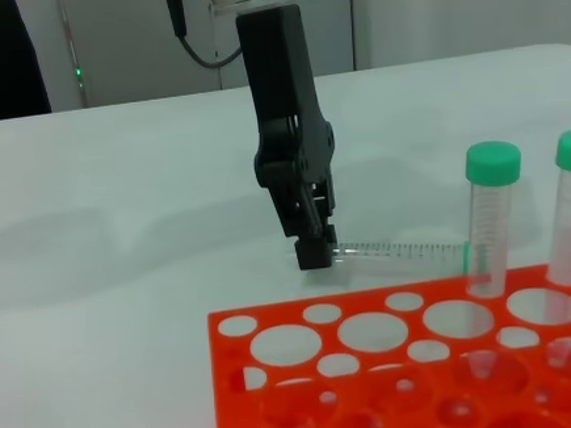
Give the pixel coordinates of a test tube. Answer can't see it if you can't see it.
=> (398, 248)
